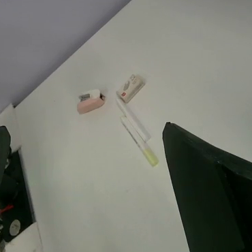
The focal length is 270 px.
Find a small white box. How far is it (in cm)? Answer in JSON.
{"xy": [131, 87], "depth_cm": 54.2}
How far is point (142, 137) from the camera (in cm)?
47.4
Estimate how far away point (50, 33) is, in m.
0.724
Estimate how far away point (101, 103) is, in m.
0.575
